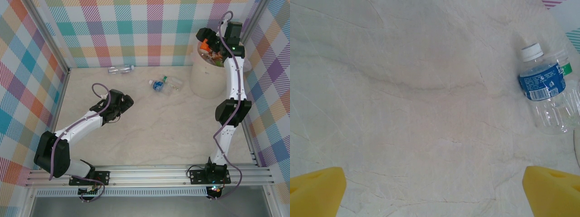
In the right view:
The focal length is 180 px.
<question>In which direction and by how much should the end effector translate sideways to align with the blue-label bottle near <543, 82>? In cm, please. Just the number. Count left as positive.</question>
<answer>-18</answer>
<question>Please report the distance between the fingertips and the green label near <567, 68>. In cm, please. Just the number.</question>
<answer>37</answer>
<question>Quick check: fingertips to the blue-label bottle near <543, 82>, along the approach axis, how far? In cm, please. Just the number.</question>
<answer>21</answer>
